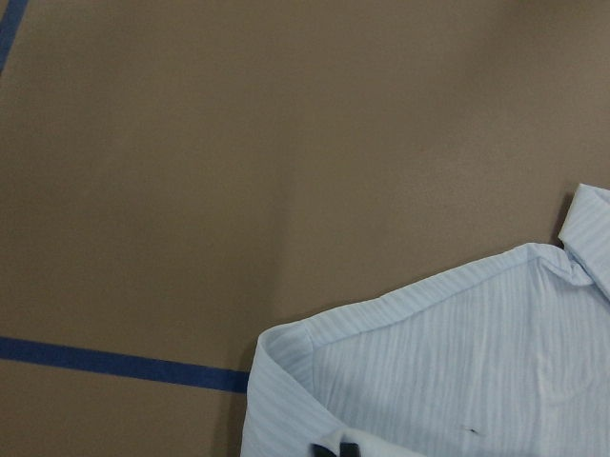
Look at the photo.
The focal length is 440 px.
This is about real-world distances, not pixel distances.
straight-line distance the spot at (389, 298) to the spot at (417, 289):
17 mm.
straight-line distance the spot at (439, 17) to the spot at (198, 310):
235 mm.
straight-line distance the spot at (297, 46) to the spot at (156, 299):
167 mm.
